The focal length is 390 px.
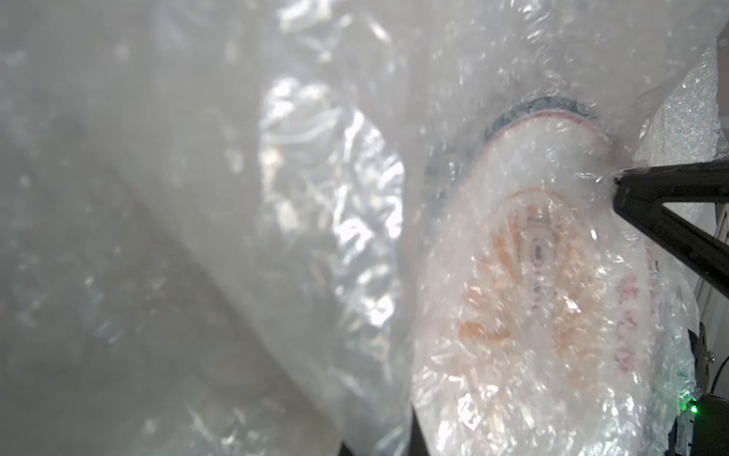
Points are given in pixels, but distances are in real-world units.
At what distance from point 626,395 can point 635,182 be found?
0.095 metres

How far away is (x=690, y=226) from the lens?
145 mm

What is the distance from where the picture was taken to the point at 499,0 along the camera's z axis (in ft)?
0.413

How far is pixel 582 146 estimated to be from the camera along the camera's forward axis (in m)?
0.165

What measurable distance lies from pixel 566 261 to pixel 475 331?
59 mm

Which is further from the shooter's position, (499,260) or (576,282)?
(576,282)

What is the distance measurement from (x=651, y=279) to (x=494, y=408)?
11.9cm

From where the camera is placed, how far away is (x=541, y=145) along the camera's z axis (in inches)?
5.97

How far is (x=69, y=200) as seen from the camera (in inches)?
2.70

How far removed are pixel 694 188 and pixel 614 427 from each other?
10.3 centimetres

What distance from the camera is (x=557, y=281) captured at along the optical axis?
0.531 ft

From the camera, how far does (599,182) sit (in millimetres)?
173

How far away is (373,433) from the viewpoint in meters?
0.081

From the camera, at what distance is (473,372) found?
135 millimetres

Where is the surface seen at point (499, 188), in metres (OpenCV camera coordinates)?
(0.050, -0.014, 0.141)

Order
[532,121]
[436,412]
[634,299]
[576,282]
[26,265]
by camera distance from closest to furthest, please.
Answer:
1. [26,265]
2. [436,412]
3. [532,121]
4. [576,282]
5. [634,299]

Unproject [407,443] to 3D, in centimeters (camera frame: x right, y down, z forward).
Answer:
(0.8, 3.7, 7.8)

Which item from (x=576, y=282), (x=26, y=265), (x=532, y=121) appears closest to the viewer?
(x=26, y=265)

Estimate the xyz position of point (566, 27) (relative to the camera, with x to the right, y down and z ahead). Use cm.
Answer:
(8.3, -7.7, 14.8)

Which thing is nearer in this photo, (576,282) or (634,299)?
(576,282)

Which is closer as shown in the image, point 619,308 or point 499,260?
point 499,260
